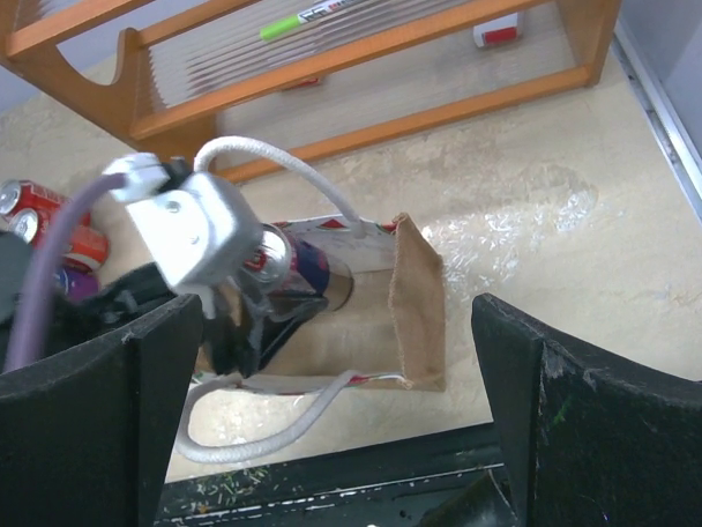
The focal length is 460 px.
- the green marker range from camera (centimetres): 43.2
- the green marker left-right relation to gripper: left
